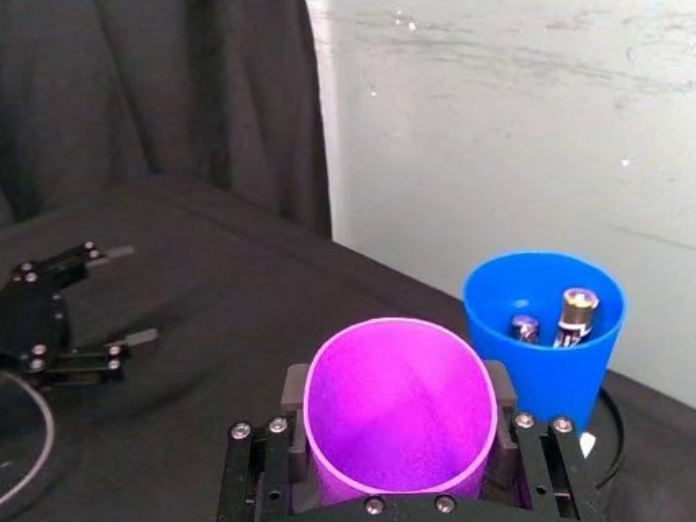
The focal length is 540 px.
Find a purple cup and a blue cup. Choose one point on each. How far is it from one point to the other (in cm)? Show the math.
Purple cup: pixel (401, 400), depth ≈ 17.0 cm
Blue cup: pixel (557, 382), depth ≈ 20.1 cm
Gap across the image ≈ 6.2 cm
Depth gap = 20.1 - 17.0 = 3.1 cm
Total distance = √(gap across the image² + depth gap²) = √(6.2² + 3.1²) = 6.9 cm
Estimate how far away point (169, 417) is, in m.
0.409
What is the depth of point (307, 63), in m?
0.884
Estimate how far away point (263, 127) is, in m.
0.915
